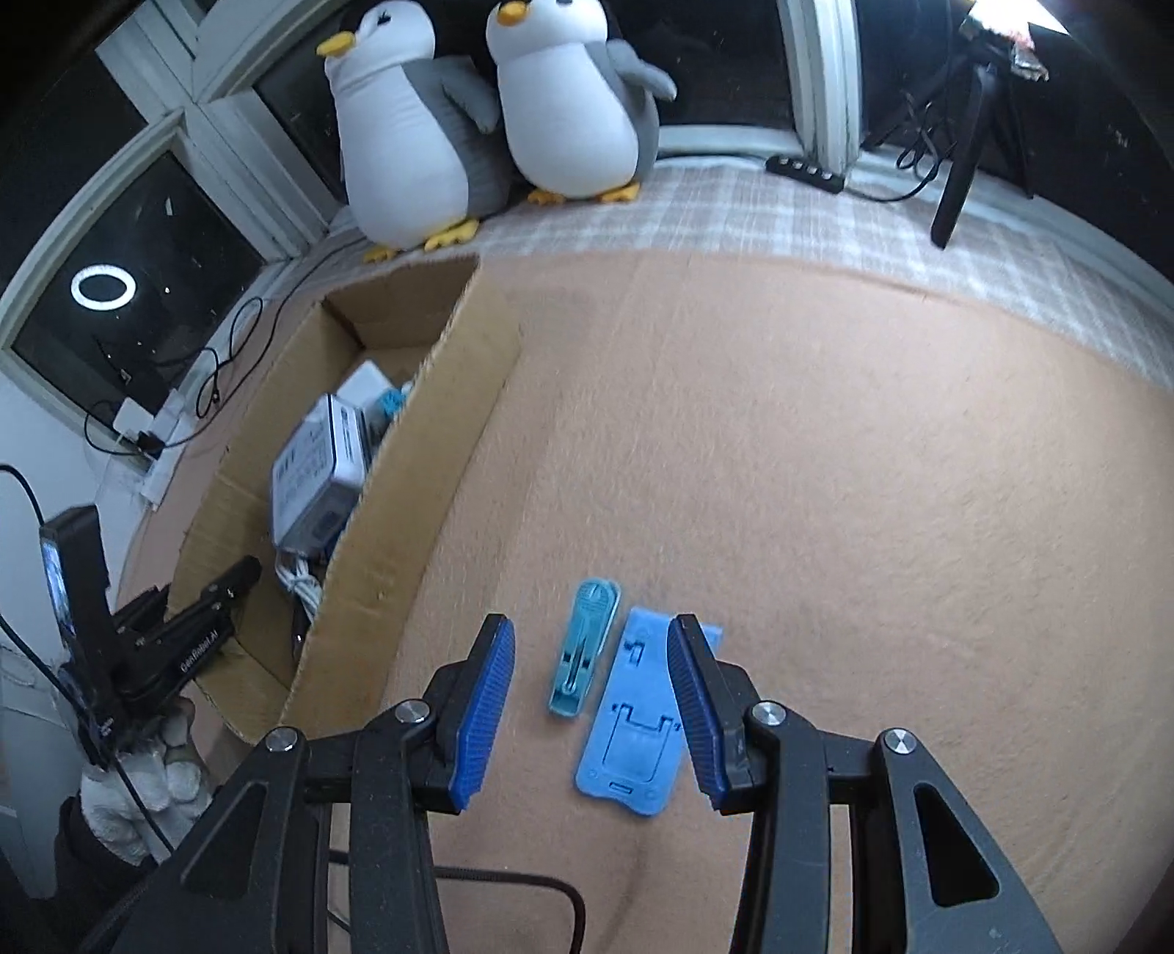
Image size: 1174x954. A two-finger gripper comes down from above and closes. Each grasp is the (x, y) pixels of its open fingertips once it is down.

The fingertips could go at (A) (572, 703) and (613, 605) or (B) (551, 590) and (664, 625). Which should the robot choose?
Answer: B

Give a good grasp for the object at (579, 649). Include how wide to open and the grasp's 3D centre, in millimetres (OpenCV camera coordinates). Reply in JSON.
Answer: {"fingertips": [[550, 638], [630, 667]], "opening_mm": 35, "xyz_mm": [0, 57, 172]}

